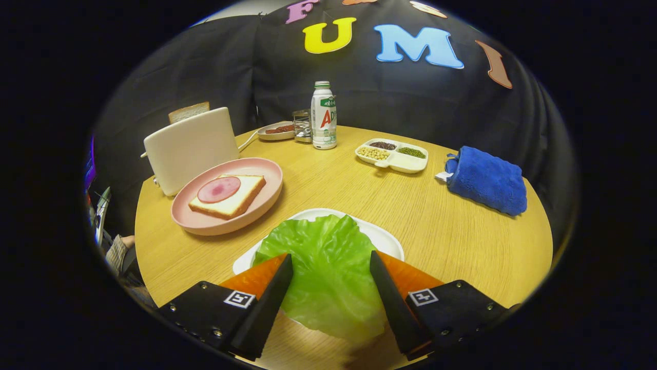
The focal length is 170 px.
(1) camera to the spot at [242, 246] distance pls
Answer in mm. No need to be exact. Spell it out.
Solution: One hundred eighty-seven millimetres
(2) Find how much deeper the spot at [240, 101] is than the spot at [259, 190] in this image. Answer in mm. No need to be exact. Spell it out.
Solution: Four hundred eighty-nine millimetres
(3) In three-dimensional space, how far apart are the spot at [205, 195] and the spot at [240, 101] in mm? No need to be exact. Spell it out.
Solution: Eight hundred ninety millimetres
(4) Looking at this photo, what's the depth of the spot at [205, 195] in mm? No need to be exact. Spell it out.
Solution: Two hundred forty-one millimetres
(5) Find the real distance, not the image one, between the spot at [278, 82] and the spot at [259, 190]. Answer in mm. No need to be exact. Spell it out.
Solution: Seven hundred twelve millimetres
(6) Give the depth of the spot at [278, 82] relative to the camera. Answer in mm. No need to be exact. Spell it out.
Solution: Six hundred twenty-four millimetres
